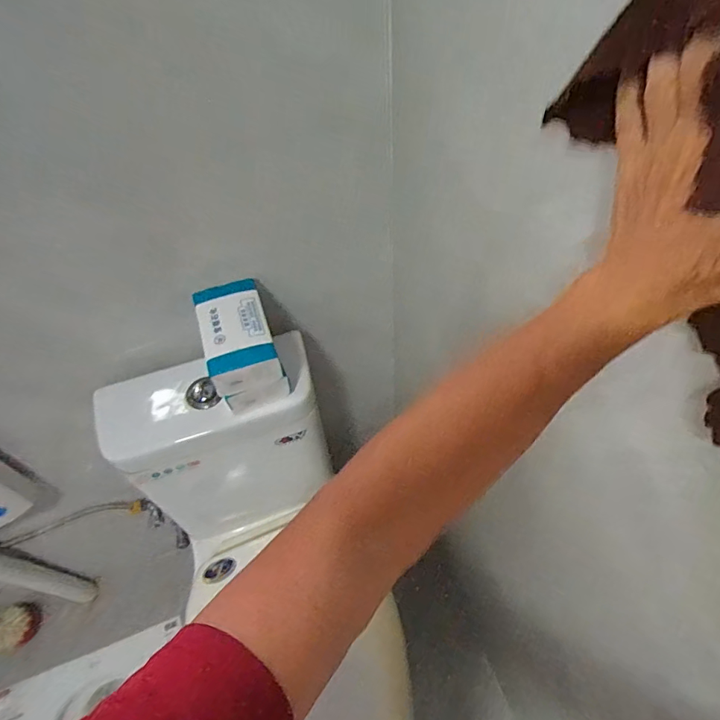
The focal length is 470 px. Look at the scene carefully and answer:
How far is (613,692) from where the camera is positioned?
1.037 m

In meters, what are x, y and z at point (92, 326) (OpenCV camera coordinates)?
(-0.406, -0.050, 0.718)

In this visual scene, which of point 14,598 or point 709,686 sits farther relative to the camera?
point 14,598

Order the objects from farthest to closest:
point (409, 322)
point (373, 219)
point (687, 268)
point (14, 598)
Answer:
point (14, 598) > point (409, 322) > point (373, 219) > point (687, 268)

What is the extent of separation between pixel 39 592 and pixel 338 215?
118.3 cm

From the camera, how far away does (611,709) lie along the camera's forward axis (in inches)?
40.35

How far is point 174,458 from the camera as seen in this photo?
0.701 metres

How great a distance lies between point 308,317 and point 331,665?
0.659 meters

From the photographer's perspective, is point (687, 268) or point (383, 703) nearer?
point (687, 268)

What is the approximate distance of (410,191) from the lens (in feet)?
2.420

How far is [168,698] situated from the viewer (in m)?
0.192

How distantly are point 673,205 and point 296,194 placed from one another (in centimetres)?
52.3

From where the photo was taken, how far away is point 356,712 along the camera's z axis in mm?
762

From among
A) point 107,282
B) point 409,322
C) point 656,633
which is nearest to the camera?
point 107,282

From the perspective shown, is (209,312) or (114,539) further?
(114,539)

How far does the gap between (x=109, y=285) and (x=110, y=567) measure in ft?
2.931

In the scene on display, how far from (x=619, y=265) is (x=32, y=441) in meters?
0.943

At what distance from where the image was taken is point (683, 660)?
1.009 m

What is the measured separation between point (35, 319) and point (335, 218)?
42.8 centimetres

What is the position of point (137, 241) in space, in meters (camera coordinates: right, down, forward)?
(-0.238, -0.127, 0.505)

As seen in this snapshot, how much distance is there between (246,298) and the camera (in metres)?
0.678

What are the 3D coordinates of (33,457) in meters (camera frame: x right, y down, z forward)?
(-0.595, 0.177, 0.861)

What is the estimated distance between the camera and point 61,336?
2.226 feet
